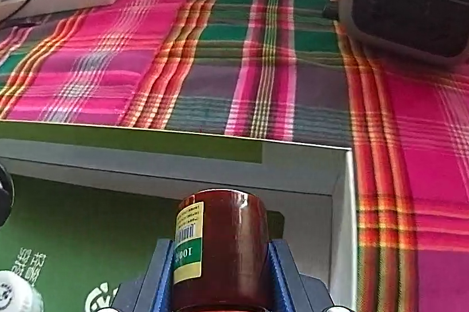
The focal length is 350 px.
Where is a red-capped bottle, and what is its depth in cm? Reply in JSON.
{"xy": [221, 281], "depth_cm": 9.5}
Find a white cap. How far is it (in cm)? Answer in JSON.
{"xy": [8, 300], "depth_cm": 12.3}
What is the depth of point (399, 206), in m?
0.164
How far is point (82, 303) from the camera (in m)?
0.142
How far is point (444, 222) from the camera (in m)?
0.155
